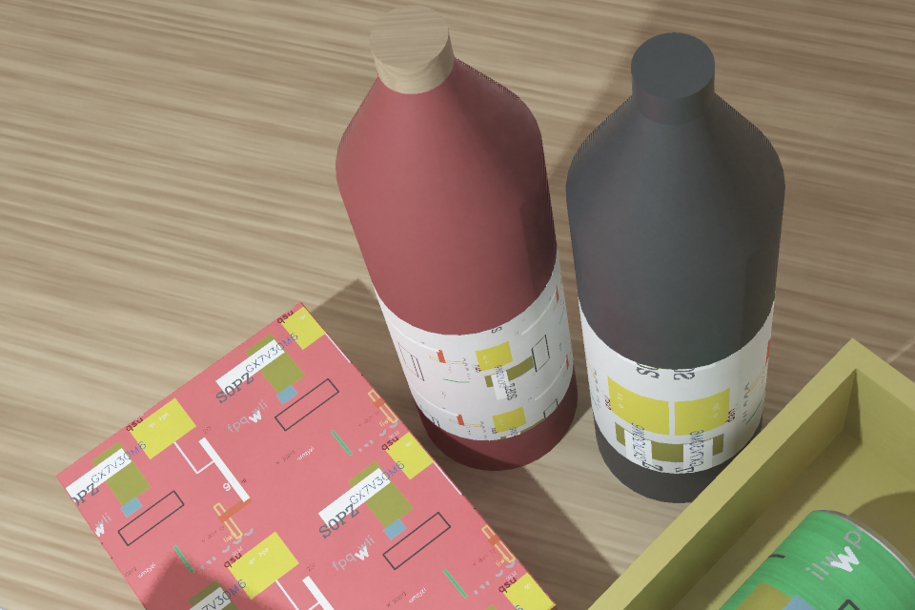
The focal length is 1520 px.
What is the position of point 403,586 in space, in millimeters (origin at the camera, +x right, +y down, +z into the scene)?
(-26, 135, 730)

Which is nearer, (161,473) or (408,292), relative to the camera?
(408,292)

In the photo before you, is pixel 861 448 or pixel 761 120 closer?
pixel 861 448

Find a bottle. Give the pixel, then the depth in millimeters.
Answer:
(460,246), 619 millimeters

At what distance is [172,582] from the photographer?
2.448ft

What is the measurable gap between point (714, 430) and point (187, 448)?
0.878 ft

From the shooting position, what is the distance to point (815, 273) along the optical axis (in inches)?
33.50

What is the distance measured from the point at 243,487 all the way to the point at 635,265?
26.9 cm

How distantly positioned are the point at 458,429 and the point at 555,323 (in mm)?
88

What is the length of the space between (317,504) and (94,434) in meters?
0.173

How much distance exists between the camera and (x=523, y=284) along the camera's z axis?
0.668 metres

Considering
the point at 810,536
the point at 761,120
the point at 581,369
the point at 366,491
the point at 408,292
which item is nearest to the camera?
the point at 408,292

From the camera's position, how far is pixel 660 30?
94.9 centimetres

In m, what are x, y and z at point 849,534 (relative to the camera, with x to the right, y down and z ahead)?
(0.180, 0.105, 0.697)

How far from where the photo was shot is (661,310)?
2.023 feet

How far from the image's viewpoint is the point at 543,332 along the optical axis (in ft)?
2.349

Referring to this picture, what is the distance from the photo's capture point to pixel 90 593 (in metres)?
0.814

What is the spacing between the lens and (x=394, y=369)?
856mm
